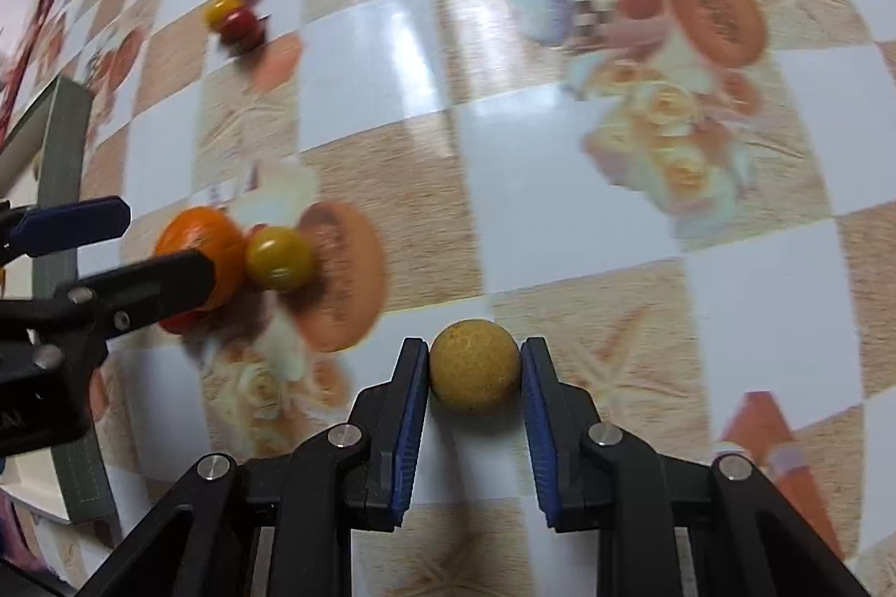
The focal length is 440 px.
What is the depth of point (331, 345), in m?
0.142
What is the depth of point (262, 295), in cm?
15.1
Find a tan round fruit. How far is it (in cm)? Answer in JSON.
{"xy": [475, 363], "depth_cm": 10.5}
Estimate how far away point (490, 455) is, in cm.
12.5
